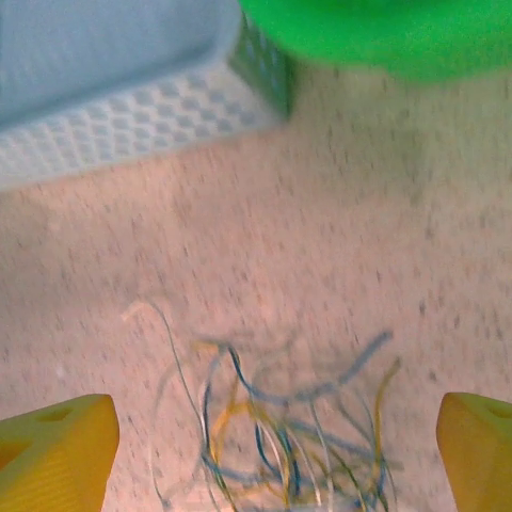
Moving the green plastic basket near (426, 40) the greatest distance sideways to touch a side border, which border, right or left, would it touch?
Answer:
left
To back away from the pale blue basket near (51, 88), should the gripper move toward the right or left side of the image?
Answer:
right
